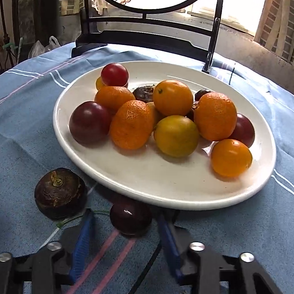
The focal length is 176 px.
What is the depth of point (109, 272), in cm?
10.5
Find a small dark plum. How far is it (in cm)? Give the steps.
Location: (130, 216)
Endpoints: (110, 211), (150, 226)
Apparent size = √((150 - 110)² + (226 - 211)²) = 43 px
Actual size ≈ 2.8 cm
Distance = focal length × actual size / apparent size = 176 × 2.8 / 43 = 11.5 cm
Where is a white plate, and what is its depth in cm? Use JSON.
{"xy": [265, 171], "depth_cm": 11.9}
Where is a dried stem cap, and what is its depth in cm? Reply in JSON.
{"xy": [60, 193], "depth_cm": 11.8}
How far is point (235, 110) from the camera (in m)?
0.125
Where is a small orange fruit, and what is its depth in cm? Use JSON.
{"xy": [231, 158], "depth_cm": 12.6}
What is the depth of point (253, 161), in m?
0.146
